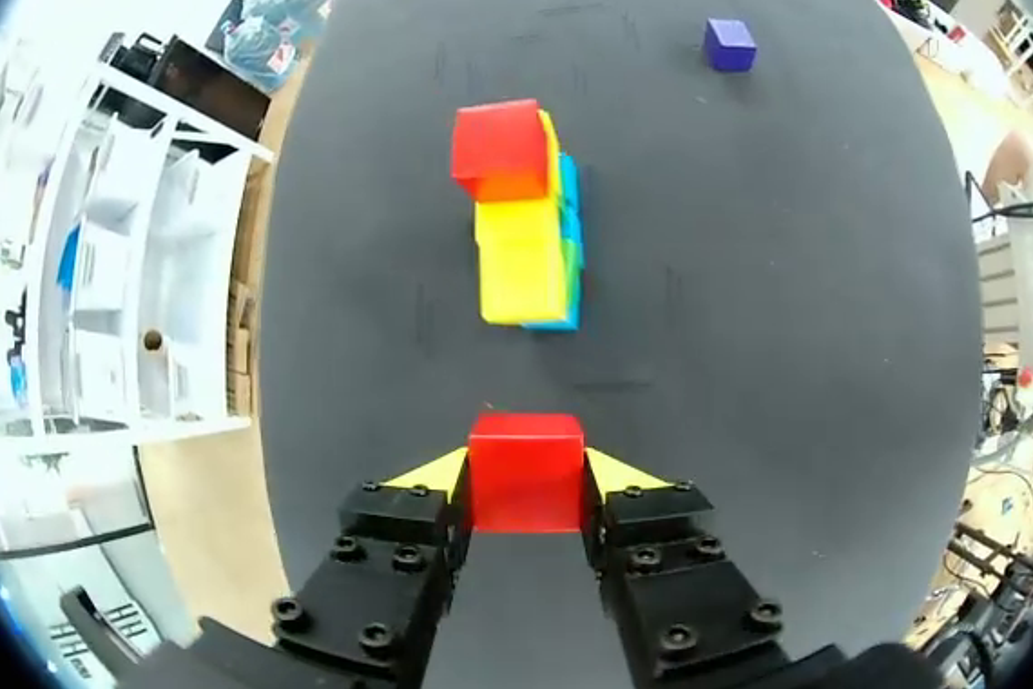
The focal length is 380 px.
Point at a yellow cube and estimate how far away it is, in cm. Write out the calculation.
Position in the image: (521, 272)
Edges: (481, 283), (566, 274)
Apparent size = sqrt((566 - 481)**2 + (283 - 274)**2) = 85 px
Real size ~ 3.4 cm
Distance = focal length * real size / apparent size = 380 * 3.4 / 85 = 15.2 cm
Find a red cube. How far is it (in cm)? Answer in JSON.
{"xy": [497, 138], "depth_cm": 12.5}
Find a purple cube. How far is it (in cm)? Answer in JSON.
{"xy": [731, 48], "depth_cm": 19.3}
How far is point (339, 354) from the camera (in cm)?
27.0
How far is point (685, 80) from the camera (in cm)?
22.8
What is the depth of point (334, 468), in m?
0.263
